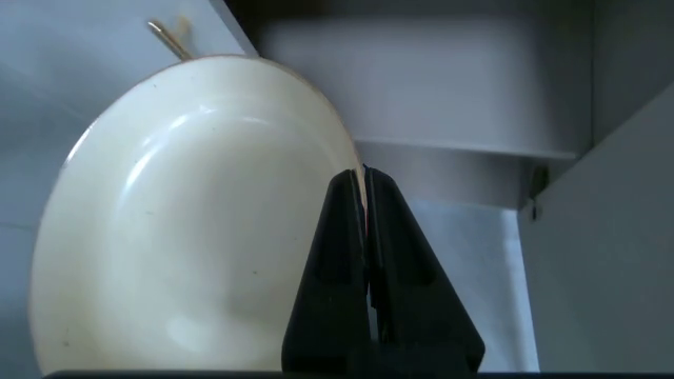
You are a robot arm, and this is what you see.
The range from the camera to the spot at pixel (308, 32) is 0.549 meters.
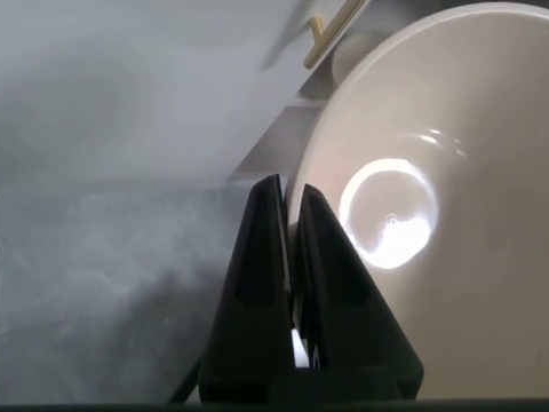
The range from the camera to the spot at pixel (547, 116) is 0.156 meters.
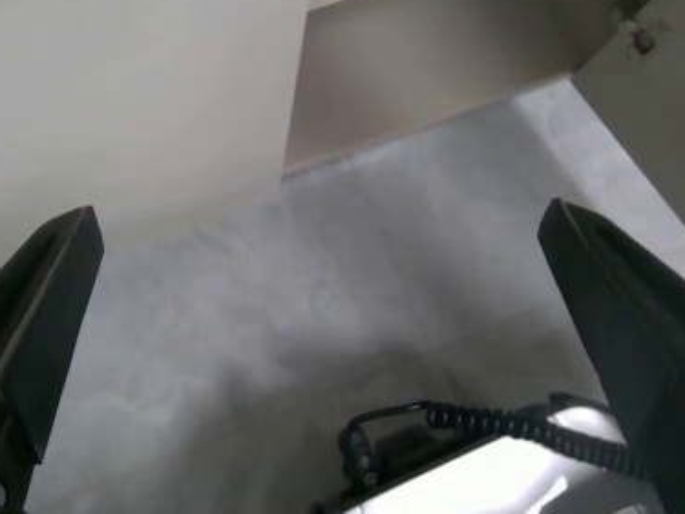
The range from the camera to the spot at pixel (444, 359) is 0.749 meters.
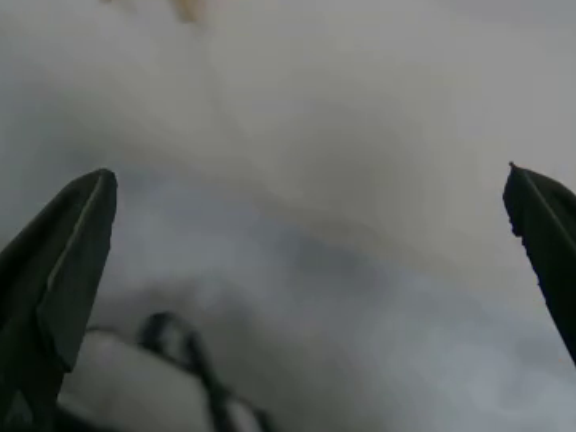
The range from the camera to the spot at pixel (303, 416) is 0.816 meters.
